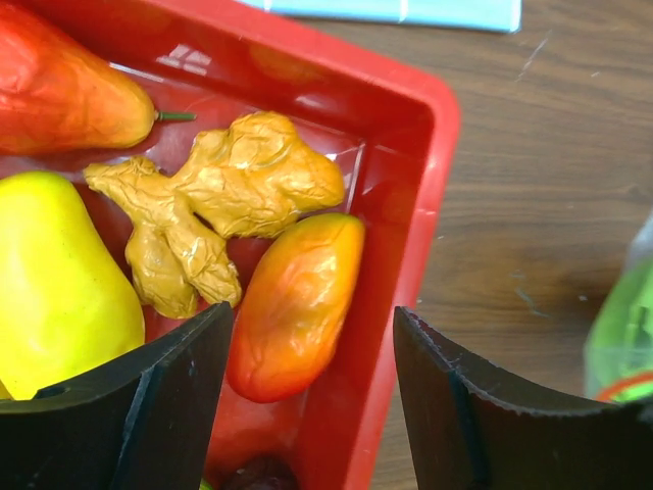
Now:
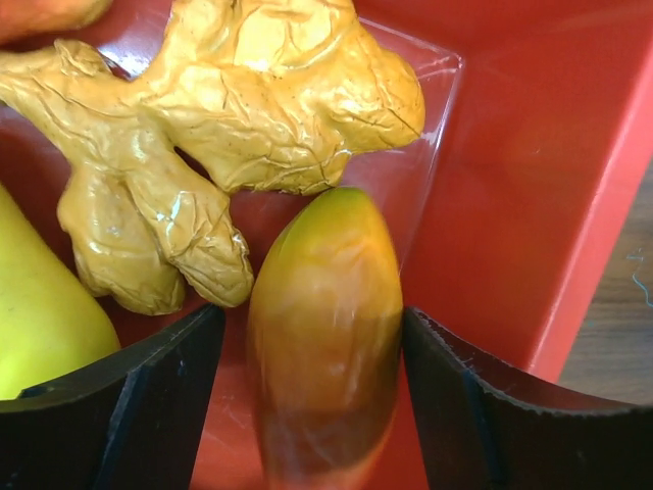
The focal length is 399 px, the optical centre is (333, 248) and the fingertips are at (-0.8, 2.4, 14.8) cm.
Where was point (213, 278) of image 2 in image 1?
[216, 290]
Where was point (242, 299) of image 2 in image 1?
[234, 304]
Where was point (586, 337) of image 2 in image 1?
[488, 336]
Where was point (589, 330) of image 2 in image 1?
[489, 330]
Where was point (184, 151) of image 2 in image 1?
[199, 215]
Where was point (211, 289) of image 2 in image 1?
[215, 297]
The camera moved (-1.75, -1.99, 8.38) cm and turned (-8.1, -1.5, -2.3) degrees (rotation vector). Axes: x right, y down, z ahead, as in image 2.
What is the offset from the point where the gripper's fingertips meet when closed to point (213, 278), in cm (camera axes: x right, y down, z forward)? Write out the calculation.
Match in image 1: (216, 290)
Lens distortion: small
Without the rotation = (216, 290) rotated by (8.1, 1.5, 2.3) degrees = (227, 229)
Parallax in y = 229 - 278 = -49 px
Pixels from centre = 229 - 248 = -19 px
Depth = (focal length * move down - pixels from centre * move ahead) / parallax = (399 * (-1.99) - (-19) * 8.38) / (-49) = (-794.01 - (-159.22)) / (-49) = -634.79 / (-49) = 13.0 cm
Right of the camera = (x - centre x) * depth / focal length = (213 - 333) * 13.0 / 399 = -3.9 cm
Down from the camera = (y - centre y) * depth / focal length = (278 - 248) * 13.0 / 399 = 1.0 cm
From the fingertips = (right, down, depth) - fingertips = (-3.9, 1.0, 13.0) - (-0.8, 2.4, 14.8) = (-3.1, -1.4, -1.8) cm
Between the fingers? no
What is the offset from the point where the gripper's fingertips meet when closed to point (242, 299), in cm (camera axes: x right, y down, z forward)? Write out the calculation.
Match in image 1: (234, 304)
Lens distortion: small
Without the rotation = (234, 304) rotated by (8.1, 1.5, 2.3) degrees = (245, 243)
Parallax in y = 243 - 299 = -56 px
Pixels from centre = 243 - 248 = -5 px
Depth = (focal length * move down - pixels from centre * move ahead) / parallax = (399 * (-1.99) - (-5) * 8.38) / (-56) = (-794.01 - (-41.9)) / (-56) = -752.11 / (-56) = 13.4 cm
Right of the camera = (x - centre x) * depth / focal length = (242 - 333) * 13.4 / 399 = -3.1 cm
Down from the camera = (y - centre y) * depth / focal length = (299 - 248) * 13.4 / 399 = 1.7 cm
From the fingertips = (right, down, depth) - fingertips = (-3.1, 1.7, 13.4) - (-0.8, 2.4, 14.8) = (-2.3, -0.7, -1.4) cm
Between the fingers? maybe
